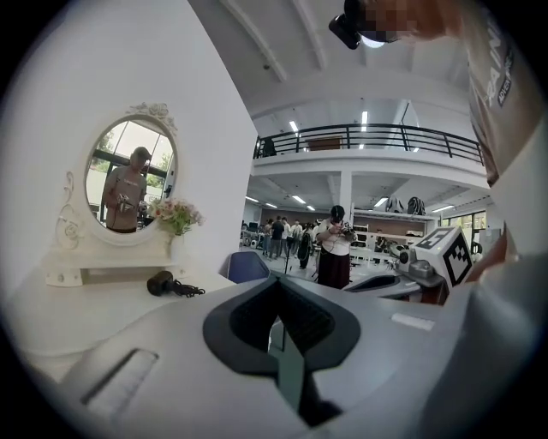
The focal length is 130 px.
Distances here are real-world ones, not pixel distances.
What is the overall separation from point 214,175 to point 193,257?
0.567 meters

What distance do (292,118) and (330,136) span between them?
8.336 ft

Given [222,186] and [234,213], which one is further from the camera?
[234,213]

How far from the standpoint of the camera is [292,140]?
10.763ft

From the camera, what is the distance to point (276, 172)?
10.324 feet

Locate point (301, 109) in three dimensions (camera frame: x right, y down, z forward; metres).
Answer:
(0.962, -3.857, 3.792)

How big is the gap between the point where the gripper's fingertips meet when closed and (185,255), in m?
0.746

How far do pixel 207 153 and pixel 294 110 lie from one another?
4814mm

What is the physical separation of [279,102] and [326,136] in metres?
2.171

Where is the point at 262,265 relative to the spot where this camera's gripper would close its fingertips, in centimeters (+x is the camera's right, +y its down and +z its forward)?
(-12.5, 39.9, 105.4)

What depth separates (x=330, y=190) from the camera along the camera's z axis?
378.2 centimetres

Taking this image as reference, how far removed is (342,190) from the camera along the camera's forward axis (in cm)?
233.2

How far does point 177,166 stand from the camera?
572 mm

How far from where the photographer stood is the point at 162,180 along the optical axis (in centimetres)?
53.4

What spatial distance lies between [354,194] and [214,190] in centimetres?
423.5

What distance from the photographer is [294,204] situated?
5.233 meters

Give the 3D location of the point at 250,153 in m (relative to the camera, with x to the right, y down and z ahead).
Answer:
(-0.238, -0.624, 1.173)

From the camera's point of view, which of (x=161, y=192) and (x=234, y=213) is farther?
(x=234, y=213)

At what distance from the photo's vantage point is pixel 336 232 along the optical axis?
1655 mm

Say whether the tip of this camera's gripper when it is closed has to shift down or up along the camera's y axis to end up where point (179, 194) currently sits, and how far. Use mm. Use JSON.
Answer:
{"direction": "up", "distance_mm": 178}

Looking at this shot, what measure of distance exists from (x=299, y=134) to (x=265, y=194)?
236.4 centimetres

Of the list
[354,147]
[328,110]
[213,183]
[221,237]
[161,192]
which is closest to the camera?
[161,192]

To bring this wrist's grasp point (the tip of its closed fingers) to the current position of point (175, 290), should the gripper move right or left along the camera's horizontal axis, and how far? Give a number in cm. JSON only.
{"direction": "left", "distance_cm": 38.8}

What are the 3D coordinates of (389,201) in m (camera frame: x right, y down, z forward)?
(2.274, -0.302, 2.077)

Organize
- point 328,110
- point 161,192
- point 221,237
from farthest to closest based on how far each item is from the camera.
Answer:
point 328,110 > point 221,237 > point 161,192

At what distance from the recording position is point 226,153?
35.13 inches

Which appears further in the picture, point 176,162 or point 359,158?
point 359,158
